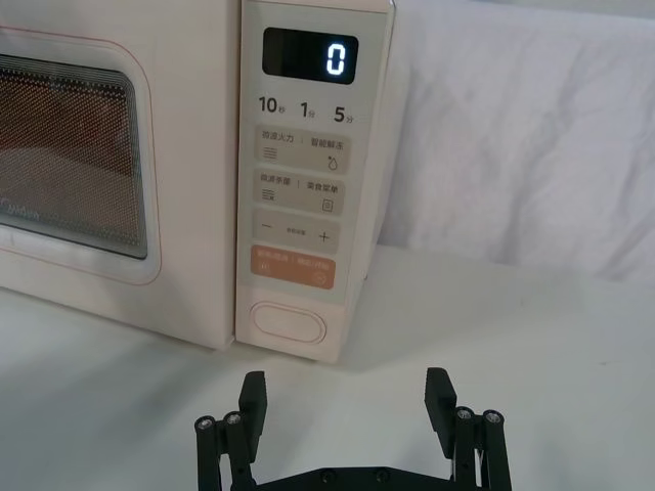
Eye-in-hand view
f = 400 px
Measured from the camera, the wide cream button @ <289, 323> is 293 mm away.
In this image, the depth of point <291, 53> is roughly 219 mm.
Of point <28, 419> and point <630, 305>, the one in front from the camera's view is point <28, 419>.
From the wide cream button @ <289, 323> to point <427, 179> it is 373 mm.
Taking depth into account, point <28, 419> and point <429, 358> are 285 mm apart.
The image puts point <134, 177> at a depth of 276 mm.
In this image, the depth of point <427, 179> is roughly 585 mm.
